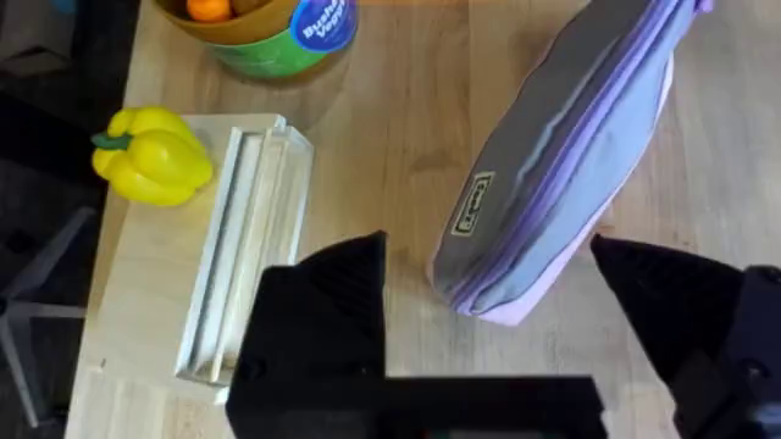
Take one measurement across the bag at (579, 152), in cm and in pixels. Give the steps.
True span ≈ 8.2 cm
Edges: (509, 108), (625, 182)
Apparent span = √((625 − 509)² + (182 − 108)²) = 138 px
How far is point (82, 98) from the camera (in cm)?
156.4
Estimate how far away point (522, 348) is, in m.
0.288
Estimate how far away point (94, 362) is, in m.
0.298
